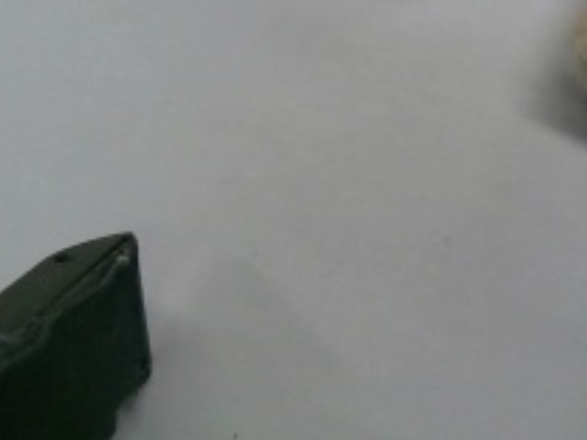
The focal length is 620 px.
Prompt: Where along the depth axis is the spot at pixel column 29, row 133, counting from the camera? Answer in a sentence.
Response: The spot at pixel column 29, row 133 appears at a camera distance of 13.1 centimetres.

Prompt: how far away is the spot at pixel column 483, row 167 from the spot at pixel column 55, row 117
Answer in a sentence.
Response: The Euclidean distance from the spot at pixel column 55, row 117 to the spot at pixel column 483, row 167 measures 8.8 centimetres.

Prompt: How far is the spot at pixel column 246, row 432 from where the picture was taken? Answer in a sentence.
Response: Relative to the camera, the spot at pixel column 246, row 432 sits at a depth of 9.9 centimetres.

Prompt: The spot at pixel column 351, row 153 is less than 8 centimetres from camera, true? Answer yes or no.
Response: no

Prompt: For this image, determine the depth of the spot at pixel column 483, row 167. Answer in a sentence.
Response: The spot at pixel column 483, row 167 lies at roughly 11.6 centimetres from the camera.

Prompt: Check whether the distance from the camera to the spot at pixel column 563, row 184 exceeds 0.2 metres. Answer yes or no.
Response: no

